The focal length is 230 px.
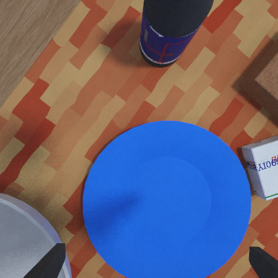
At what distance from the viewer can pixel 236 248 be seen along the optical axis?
24.7cm

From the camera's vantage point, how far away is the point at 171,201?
25.4cm

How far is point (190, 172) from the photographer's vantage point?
0.829 ft

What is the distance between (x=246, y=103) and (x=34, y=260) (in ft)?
0.94

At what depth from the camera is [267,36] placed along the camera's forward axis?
9.92 inches

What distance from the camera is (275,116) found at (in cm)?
25.2

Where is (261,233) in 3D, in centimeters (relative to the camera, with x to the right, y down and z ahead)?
(13.6, 10.6, 26.3)

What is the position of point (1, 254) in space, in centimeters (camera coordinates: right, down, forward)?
(-14.8, 12.5, 25.0)

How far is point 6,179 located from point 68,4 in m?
1.16

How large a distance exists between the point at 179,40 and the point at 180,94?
0.08 m

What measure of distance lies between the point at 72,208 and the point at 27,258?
0.07m

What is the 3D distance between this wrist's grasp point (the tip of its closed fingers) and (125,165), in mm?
141

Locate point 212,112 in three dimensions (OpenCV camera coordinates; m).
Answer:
(0.080, -0.029, 0.254)

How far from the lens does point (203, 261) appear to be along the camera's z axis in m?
0.25

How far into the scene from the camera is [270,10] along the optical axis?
9.87 inches

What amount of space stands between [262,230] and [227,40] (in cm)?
21.1

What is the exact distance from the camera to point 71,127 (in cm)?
25.0

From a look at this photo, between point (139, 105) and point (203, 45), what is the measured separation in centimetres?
9.2

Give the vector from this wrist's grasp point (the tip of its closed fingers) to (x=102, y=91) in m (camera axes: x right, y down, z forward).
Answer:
(-0.047, -0.103, 0.141)

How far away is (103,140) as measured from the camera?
0.25 meters
